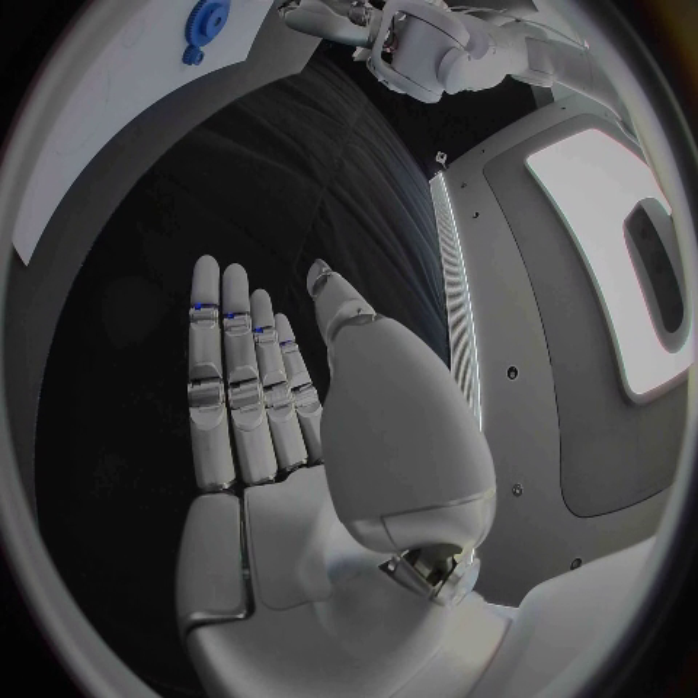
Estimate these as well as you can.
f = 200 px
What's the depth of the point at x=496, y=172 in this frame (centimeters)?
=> 137.6 cm.
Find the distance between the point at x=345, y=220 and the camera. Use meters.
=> 0.827 m.
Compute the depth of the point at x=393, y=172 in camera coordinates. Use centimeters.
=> 141.8 cm.
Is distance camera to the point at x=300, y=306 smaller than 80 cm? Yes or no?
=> Yes.
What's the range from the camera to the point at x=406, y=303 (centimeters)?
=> 103.7 cm.
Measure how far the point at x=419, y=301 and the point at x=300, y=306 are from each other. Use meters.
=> 0.842 m.
